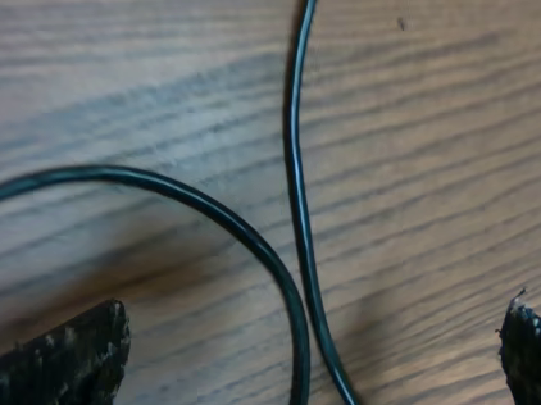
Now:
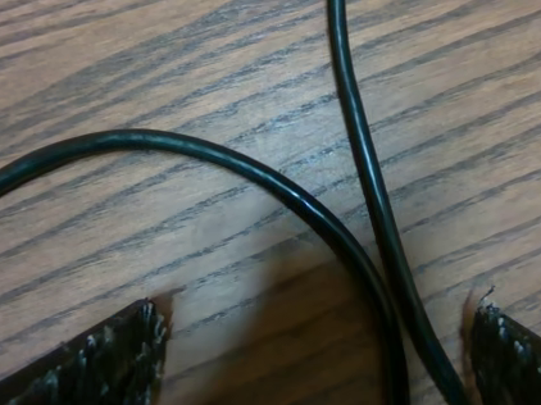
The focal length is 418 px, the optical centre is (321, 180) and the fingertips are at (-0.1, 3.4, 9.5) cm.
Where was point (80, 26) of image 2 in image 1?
[73, 63]
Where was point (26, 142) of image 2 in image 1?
[12, 161]
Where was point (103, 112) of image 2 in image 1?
[88, 144]
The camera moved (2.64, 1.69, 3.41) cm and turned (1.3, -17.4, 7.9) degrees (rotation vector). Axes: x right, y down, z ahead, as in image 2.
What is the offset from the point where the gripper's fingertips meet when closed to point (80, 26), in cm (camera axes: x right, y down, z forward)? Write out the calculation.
Match in image 1: (73, 63)
Lens distortion: small
With the camera's turn undone = (73, 63) rotated by (-1.3, 17.4, -7.9) degrees = (212, 109)
Parallax in x = 212 - 80 = 132 px
Pixels from centre = 212 - 321 = -109 px
Depth = (focal length × move right - pixels from centre × move ahead) / parallax = (418 × 2.64 - (-109) × 3.41) / 132 = (1103.52 - (-371.69)) / 132 = 1475.21 / 132 = 11.2 cm
Right of the camera = (x - centre x) × depth / focal length = (80 - 321) × 11.2 / 418 = -6.5 cm
Down from the camera = (y - centre y) × depth / focal length = (26 - 180) × 11.2 / 418 = -4.1 cm
From the fingertips = (right, down, depth) - fingertips = (-6.5, -4.1, 11.2) - (-0.1, 3.4, 9.5) = (-6.4, -7.5, 1.7) cm
Is that point where the fingertips would close? no
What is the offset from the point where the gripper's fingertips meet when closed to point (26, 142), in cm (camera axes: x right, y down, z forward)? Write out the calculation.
Match in image 1: (12, 161)
Lens distortion: small
With the camera's turn undone = (12, 161) rotated by (-1.3, 17.4, -7.9) degrees = (177, 201)
Parallax in x = 177 - 26 = 151 px
Pixels from centre = 177 - 321 = -144 px
Depth = (focal length × move right - pixels from centre × move ahead) / parallax = (418 × 2.64 - (-144) × 3.41) / 151 = (1103.52 - (-491.04)) / 151 = 1594.56 / 151 = 10.6 cm
Right of the camera = (x - centre x) × depth / focal length = (26 - 321) × 10.6 / 418 = -7.5 cm
Down from the camera = (y - centre y) × depth / focal length = (142 - 180) × 10.6 / 418 = -1.0 cm
From the fingertips = (right, down, depth) - fingertips = (-7.5, -1.0, 10.6) - (-0.1, 3.4, 9.5) = (-7.4, -4.4, 1.1) cm
Is that point where the fingertips would close? no
